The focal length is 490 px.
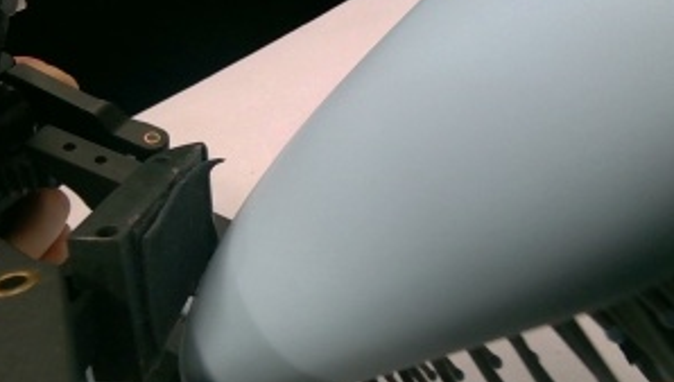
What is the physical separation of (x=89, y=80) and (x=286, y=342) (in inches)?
41.60

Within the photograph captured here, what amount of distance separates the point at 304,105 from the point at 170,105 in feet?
0.517

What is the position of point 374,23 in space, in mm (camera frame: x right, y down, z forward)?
(39, -172, 496)

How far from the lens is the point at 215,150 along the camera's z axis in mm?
371

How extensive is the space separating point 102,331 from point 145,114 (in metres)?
0.429

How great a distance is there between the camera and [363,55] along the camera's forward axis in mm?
442

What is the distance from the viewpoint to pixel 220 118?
416 mm

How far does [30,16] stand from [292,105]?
0.745 meters

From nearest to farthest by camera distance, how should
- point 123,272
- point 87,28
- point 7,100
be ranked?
1. point 123,272
2. point 7,100
3. point 87,28

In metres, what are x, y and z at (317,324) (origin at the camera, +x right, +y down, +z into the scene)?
(-0.003, 0.020, 0.074)

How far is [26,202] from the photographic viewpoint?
0.533 ft

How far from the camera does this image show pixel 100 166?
5.40 inches

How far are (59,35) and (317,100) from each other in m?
0.761

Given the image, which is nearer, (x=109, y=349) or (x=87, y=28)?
(x=109, y=349)

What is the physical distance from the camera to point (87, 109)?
0.144m

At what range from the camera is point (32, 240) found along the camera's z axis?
0.163 meters

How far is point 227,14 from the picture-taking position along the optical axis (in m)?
1.142

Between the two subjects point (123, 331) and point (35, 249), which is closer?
point (123, 331)

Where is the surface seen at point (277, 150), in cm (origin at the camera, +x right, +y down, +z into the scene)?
(-4.2, -2.9, 34.5)

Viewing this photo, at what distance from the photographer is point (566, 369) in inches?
6.73

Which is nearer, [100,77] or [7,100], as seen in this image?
[7,100]

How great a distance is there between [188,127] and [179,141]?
0.022 meters

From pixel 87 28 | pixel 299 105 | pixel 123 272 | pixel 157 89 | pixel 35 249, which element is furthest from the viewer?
pixel 157 89
